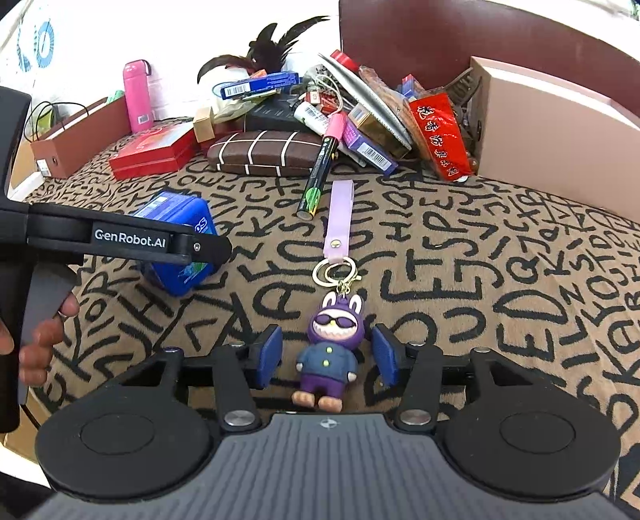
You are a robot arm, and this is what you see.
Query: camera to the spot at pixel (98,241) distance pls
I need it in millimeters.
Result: 109 millimetres
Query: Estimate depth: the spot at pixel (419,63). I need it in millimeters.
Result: 440 millimetres
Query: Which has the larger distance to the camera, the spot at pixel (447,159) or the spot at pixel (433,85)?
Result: the spot at pixel (433,85)
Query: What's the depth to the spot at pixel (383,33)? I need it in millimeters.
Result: 419 millimetres
